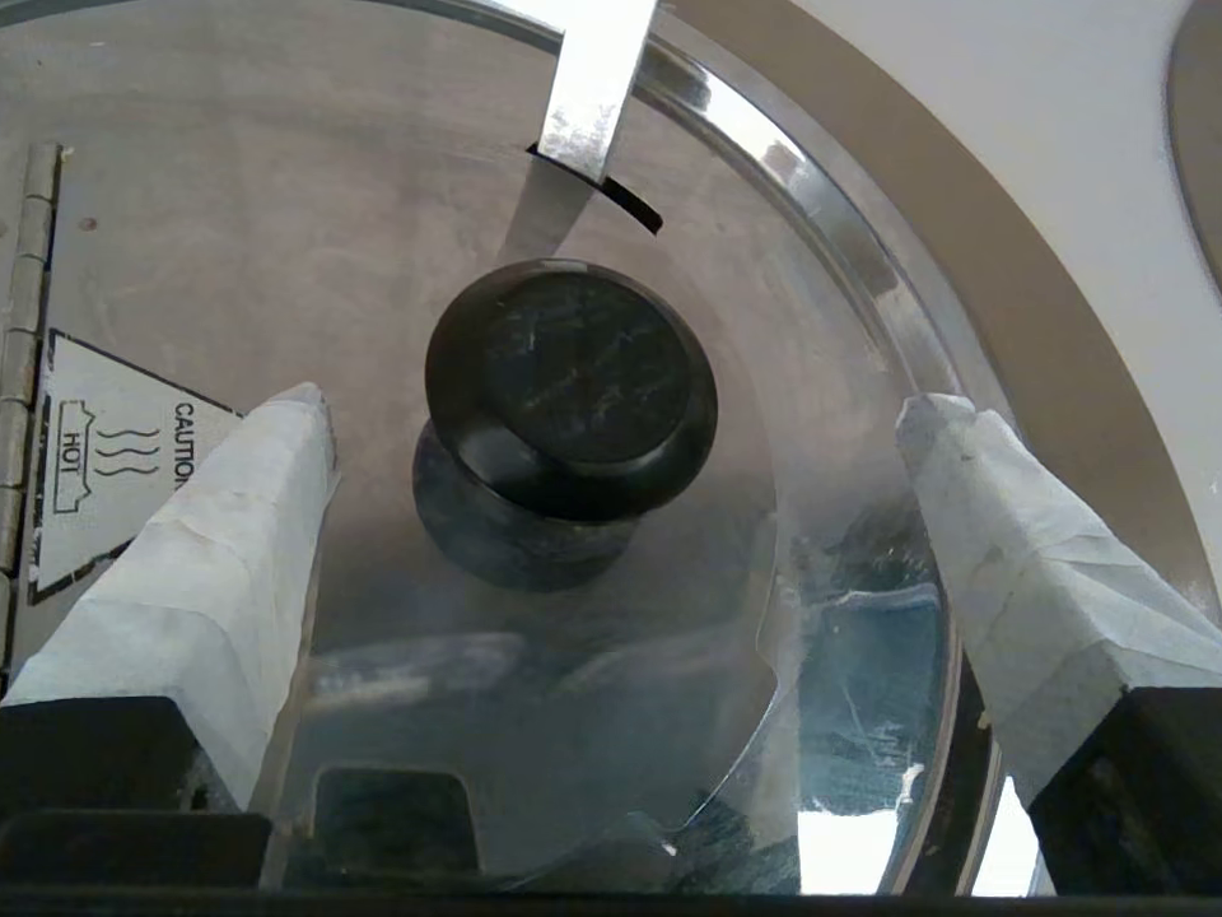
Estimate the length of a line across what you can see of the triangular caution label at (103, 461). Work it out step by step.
Real span: about 4.6 cm
Edges: (38, 602), (146, 371)
Span in pixels = sqrt((146 - 38)^2 + (602 - 371)^2) = 255 px
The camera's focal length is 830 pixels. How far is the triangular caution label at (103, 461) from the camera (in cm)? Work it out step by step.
Depth = focal length * real span / span in pixels = 830 * 4.6 / 255 = 15.0 cm
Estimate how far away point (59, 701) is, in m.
0.080
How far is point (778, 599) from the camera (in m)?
0.163
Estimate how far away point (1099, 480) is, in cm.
17.5
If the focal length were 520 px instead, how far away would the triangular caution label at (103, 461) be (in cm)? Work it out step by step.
Depth = focal length * real span / span in pixels = 520 * 4.6 / 255 = 9.4 cm
